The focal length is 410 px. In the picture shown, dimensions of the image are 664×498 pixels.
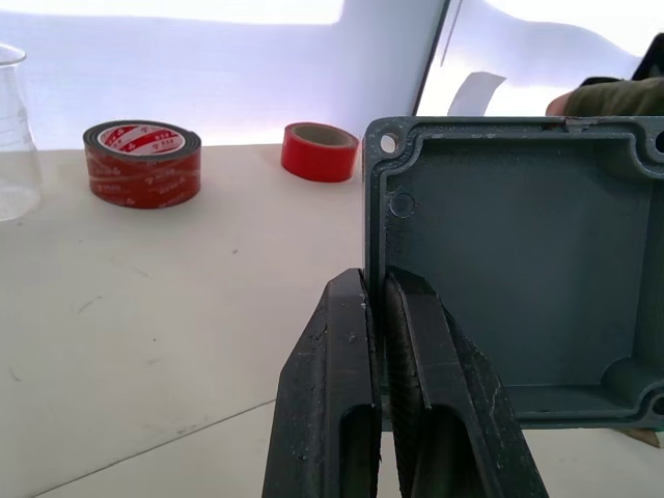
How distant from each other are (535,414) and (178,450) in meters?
0.190

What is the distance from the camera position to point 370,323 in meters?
0.072

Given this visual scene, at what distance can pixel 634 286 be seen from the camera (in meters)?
0.105

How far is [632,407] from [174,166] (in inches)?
17.02

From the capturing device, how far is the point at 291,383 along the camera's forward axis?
63 mm

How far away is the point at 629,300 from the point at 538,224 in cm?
3.2

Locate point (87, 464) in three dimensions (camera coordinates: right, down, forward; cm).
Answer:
(-12.3, 10.9, 20.3)

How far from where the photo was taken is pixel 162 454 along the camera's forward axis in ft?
0.700

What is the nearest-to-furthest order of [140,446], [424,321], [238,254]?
[424,321] < [140,446] < [238,254]

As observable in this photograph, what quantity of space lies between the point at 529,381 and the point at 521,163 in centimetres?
5.7

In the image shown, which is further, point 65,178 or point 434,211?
point 65,178

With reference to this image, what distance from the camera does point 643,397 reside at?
10.0cm

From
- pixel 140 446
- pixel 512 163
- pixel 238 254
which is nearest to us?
pixel 512 163

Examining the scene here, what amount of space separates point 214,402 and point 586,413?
20.6cm

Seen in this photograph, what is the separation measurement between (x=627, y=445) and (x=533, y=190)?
26.1 centimetres

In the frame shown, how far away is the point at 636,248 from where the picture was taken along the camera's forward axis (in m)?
0.104

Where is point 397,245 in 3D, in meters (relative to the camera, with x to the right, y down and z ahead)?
(0.016, -0.001, 0.101)

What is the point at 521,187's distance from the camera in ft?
0.331

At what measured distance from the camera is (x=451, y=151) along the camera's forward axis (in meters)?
0.098

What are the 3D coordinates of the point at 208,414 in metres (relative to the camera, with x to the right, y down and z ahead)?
(-0.073, 0.097, 0.237)

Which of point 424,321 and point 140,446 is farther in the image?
point 140,446

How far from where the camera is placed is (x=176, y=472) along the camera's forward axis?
8.14 inches

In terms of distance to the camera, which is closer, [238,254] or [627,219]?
[627,219]
